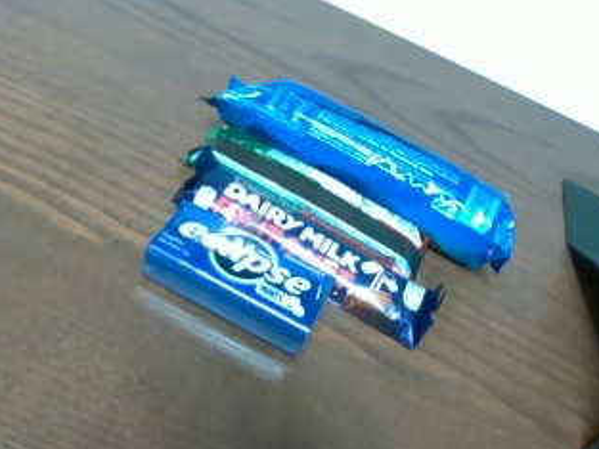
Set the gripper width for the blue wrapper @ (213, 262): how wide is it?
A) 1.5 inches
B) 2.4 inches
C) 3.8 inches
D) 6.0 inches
A) 1.5 inches
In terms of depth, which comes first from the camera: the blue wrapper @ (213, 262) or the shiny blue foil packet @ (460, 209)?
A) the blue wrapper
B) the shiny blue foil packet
A) the blue wrapper
